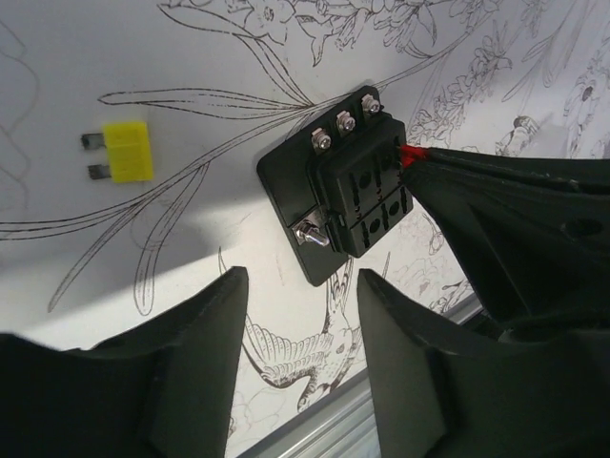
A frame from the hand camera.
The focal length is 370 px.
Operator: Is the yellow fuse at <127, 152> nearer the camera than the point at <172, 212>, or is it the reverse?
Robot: yellow fuse at <127, 152>
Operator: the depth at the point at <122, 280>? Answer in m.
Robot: 0.137
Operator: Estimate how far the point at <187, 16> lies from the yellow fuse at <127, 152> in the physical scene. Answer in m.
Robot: 0.046
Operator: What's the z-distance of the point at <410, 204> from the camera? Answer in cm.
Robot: 20.0
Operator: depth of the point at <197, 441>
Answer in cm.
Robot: 8.1
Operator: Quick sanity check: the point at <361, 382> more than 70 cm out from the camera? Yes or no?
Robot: no
